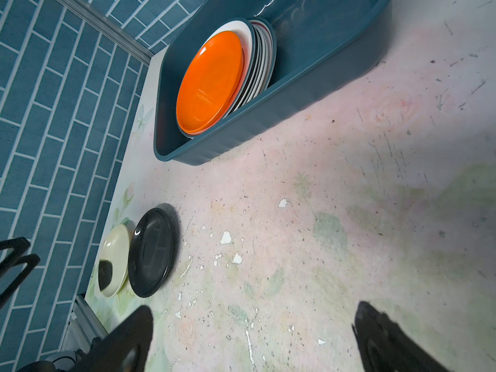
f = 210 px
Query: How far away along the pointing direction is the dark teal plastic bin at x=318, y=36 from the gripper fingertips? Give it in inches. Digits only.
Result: 10.9
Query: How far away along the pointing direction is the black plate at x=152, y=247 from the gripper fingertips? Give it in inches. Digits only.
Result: 10.1
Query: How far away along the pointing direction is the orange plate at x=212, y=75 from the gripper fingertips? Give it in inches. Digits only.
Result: 12.4
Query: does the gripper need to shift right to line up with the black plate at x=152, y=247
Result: no
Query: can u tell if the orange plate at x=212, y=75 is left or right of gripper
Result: left
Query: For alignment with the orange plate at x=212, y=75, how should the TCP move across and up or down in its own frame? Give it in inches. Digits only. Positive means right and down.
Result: -2.1, -3.8
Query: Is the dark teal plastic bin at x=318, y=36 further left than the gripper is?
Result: no
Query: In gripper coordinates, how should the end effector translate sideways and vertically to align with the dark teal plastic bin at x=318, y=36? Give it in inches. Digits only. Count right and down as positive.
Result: 3.8, -5.5
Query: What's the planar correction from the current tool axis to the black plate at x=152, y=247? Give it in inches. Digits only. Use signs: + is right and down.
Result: -7.1, 7.0
